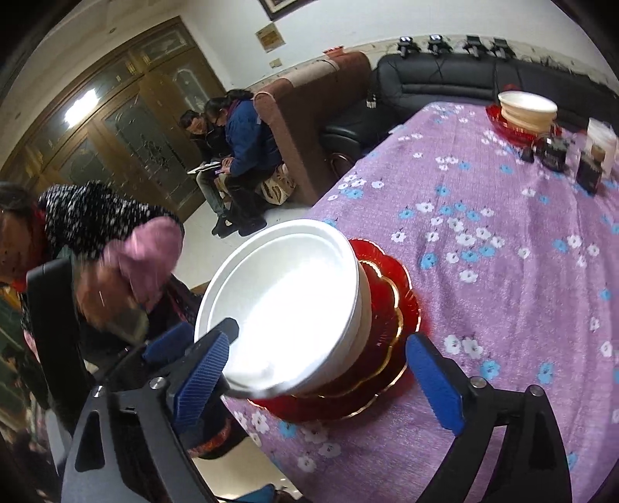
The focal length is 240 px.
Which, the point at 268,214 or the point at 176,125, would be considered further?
the point at 176,125

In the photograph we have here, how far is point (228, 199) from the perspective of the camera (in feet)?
7.175

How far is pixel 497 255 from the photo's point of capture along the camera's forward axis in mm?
226

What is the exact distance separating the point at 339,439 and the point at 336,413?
0.041m

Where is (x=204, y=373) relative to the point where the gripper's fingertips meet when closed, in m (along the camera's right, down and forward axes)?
(-0.046, 0.007, -0.048)

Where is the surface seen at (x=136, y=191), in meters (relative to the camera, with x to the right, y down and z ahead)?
(-2.048, -0.859, 2.065)

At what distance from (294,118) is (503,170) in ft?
3.723

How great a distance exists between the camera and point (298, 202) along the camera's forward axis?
1.720m

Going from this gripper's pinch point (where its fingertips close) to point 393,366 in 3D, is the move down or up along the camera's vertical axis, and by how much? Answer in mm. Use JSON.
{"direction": "down", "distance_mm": 47}

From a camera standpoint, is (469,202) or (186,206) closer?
(469,202)

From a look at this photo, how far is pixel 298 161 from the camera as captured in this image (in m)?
1.322

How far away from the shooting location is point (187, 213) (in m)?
2.644

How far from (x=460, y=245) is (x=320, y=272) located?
0.189 metres

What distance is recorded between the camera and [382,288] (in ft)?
0.780

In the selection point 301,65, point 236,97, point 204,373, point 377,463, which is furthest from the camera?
point 301,65

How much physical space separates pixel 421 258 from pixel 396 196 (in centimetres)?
12.6

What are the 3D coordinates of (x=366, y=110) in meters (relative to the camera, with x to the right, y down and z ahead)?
(0.314, -0.969, 1.227)

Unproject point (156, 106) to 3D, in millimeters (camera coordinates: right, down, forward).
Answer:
(-1827, -1844, 1815)

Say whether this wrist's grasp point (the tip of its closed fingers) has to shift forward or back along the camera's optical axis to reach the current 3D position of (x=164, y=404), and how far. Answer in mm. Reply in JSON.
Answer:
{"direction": "back", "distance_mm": 73}

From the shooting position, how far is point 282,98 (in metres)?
1.008

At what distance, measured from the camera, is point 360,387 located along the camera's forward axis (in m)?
0.182

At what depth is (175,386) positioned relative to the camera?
0.209ft

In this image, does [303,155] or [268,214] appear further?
[268,214]

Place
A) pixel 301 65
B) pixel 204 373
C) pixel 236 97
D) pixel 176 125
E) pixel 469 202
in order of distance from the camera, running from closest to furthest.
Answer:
1. pixel 204 373
2. pixel 469 202
3. pixel 236 97
4. pixel 301 65
5. pixel 176 125

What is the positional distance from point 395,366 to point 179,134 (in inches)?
122.82

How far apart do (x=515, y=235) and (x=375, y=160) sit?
0.289m

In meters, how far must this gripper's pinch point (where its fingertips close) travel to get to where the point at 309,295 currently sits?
0.061
